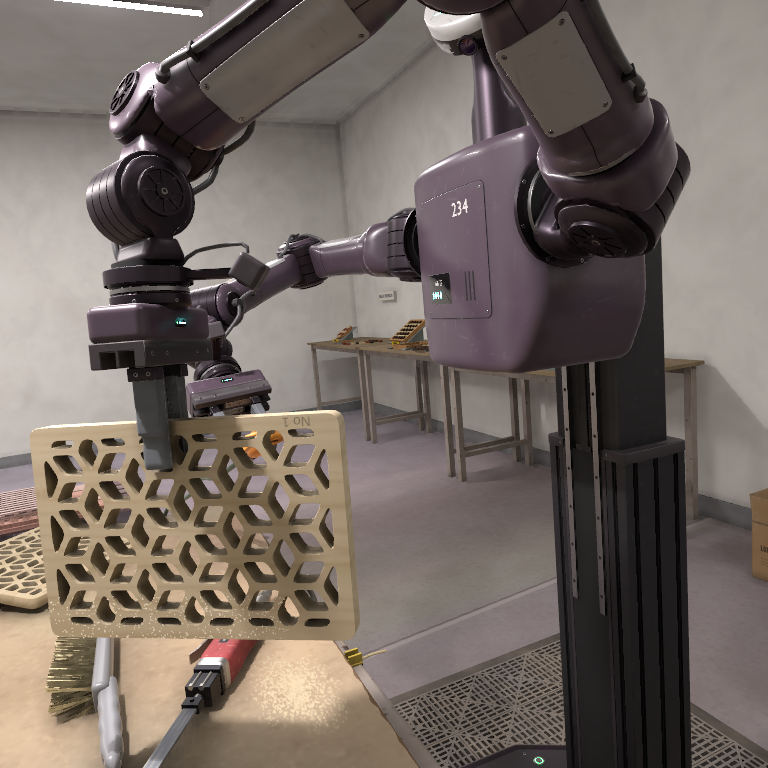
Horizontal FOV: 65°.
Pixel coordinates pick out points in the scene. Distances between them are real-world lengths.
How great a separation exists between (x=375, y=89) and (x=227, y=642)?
5.452m

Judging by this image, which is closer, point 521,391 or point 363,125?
point 521,391

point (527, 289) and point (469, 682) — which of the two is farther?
point (469, 682)

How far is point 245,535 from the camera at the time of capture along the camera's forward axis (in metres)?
0.495

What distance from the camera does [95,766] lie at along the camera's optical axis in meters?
0.582

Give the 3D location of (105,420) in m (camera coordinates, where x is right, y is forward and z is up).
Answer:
(-2.570, 5.582, -0.337)

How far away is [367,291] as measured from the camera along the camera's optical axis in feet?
20.316

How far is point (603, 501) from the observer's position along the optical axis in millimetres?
855

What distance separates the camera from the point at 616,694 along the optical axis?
0.886m

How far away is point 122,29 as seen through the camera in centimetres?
384.0

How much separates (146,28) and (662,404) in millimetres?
4237

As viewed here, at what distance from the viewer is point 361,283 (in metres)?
6.303

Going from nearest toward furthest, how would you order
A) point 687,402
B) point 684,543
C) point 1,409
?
1. point 684,543
2. point 687,402
3. point 1,409

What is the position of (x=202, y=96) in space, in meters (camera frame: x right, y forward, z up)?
(-0.137, 0.457, 0.217)

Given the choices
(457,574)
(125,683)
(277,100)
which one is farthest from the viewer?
(457,574)

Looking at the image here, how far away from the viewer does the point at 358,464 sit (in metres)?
4.390

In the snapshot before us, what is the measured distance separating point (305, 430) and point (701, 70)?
13.774 ft

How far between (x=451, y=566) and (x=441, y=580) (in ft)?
0.439

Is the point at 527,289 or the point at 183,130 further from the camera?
the point at 527,289

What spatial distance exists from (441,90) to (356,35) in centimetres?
452.6

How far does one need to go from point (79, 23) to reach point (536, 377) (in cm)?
349.1

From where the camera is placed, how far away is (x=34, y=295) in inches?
206.93

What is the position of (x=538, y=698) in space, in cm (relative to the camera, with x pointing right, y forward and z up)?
(43.7, 171.1, -89.0)
